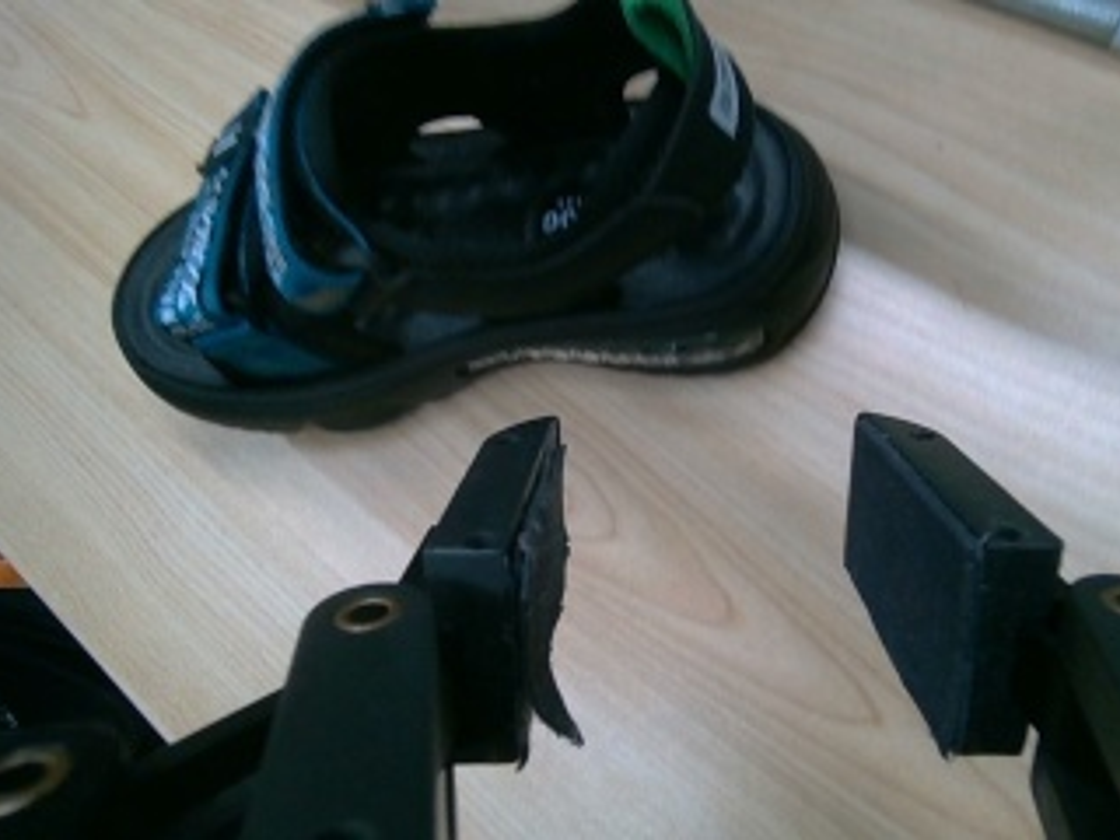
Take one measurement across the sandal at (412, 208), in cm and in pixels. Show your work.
Physical size ≈ 17.7 cm
Opposite edges: (134, 252), (805, 147)
Size in pixels = √((805 - 134)² + (252 - 147)²) = 679 px
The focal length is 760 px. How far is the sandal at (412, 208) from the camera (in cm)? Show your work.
Depth = focal length · physical size / size in pixels = 760 · 17.7 / 679 = 19.8 cm
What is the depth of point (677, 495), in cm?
19.6
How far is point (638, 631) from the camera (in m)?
0.19
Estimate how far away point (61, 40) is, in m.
0.30
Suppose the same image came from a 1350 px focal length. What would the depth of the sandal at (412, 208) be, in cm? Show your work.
Depth = focal length · physical size / size in pixels = 1350 · 17.7 / 679 = 35.2 cm
